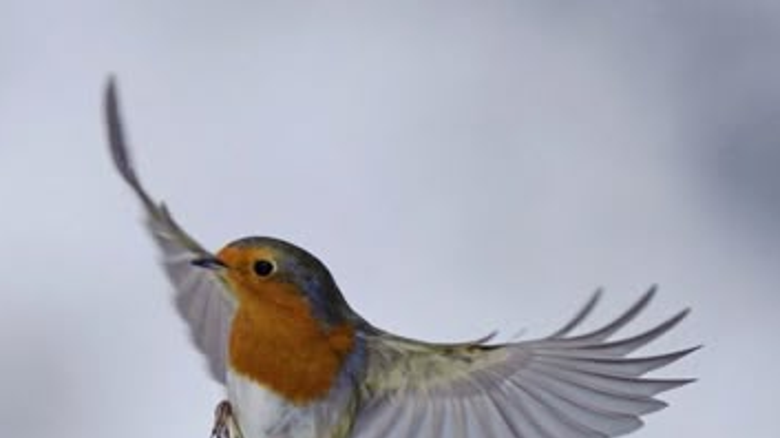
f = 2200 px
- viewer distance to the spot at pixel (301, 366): 55 cm
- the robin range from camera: 59 cm
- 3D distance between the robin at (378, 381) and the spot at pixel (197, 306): 5 cm
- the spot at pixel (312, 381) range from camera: 55 cm
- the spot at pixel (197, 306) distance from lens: 60 cm
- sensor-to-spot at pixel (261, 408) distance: 55 cm
